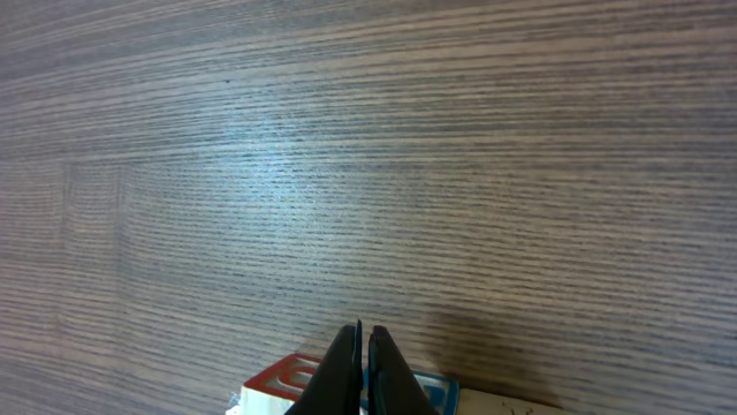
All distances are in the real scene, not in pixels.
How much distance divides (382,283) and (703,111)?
10.3cm

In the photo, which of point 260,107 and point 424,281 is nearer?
point 424,281

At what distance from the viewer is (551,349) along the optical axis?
0.110 m

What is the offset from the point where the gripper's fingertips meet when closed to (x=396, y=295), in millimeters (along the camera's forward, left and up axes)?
(30, -11, 5)

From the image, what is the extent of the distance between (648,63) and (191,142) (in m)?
0.162

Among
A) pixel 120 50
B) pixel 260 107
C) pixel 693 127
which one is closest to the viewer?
pixel 693 127

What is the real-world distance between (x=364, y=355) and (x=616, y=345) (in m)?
0.075

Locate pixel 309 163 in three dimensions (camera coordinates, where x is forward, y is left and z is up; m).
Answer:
(0.138, 0.020, 0.016)

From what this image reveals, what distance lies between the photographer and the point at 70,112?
0.182 metres

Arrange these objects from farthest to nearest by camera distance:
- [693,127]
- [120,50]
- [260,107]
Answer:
[120,50] > [260,107] > [693,127]

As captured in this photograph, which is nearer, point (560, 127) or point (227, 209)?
point (560, 127)

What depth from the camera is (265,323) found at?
5.55 inches

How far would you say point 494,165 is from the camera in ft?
0.383

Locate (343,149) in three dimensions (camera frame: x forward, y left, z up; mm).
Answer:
(133, 8, 20)

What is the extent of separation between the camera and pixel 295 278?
0.138 meters

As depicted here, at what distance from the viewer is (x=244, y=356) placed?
14.3 centimetres

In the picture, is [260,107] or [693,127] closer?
[693,127]

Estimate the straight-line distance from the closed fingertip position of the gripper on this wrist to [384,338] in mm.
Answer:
14

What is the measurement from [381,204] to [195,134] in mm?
87

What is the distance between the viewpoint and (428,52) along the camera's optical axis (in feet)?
0.410

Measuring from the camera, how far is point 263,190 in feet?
0.471

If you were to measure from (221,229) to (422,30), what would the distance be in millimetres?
106

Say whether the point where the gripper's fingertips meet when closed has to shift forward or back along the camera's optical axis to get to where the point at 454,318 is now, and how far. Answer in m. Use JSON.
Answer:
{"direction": "forward", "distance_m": 0.024}

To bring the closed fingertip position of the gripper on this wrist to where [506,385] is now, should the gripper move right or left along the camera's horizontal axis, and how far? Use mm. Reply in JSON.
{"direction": "right", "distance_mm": 43}

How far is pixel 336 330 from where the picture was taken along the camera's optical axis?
0.131m

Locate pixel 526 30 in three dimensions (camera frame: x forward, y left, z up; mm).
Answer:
(115, -50, 55)

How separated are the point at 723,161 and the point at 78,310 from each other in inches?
9.82
